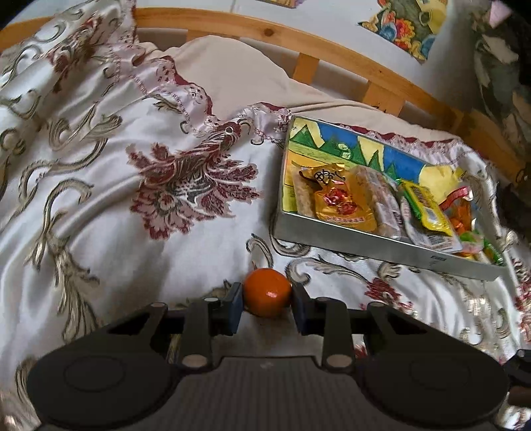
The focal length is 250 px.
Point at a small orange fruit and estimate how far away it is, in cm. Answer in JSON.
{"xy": [266, 289], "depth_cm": 14.1}
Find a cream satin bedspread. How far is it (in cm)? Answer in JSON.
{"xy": [139, 178], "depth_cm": 16.7}
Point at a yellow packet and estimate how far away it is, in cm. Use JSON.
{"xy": [426, 210], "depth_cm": 25.5}
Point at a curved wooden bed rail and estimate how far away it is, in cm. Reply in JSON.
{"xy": [388, 92], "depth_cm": 50.4}
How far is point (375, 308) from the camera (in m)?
0.10
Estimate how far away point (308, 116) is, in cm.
41.6
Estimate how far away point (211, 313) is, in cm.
9.9
